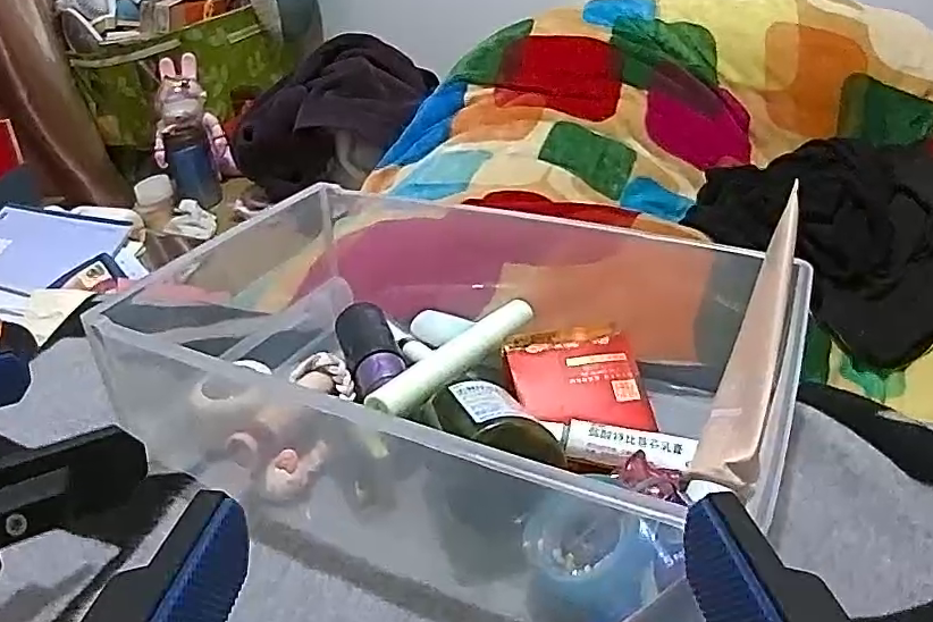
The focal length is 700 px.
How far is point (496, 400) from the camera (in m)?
0.236
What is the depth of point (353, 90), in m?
1.024
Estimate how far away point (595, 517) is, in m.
0.171
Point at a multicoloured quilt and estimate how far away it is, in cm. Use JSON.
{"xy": [597, 112], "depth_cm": 78.8}
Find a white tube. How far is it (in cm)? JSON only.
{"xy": [484, 337], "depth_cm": 31.1}
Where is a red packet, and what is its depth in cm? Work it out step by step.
Location: (565, 373)
Endpoints: (512, 379), (640, 379)
Size in the image = 640 - 512 = 128 px
Actual size ≈ 5.4 cm
Depth = focal length * actual size / size in the image = 700 * 5.4 / 128 = 29.5 cm
